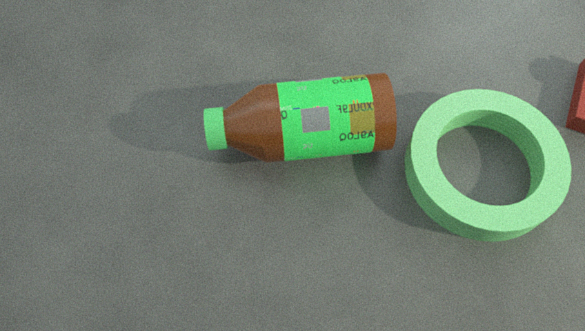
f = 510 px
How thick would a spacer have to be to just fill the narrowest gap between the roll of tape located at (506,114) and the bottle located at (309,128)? 0.5 in.
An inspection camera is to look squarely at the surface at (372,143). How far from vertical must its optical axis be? 78°.
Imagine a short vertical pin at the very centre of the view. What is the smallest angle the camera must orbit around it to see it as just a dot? 25°.
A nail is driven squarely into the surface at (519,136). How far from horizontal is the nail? 0°.
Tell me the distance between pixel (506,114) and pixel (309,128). 5.9 in.
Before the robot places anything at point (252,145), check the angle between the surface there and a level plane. 71°.
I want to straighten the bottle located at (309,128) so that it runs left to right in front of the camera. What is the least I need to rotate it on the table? 7°.
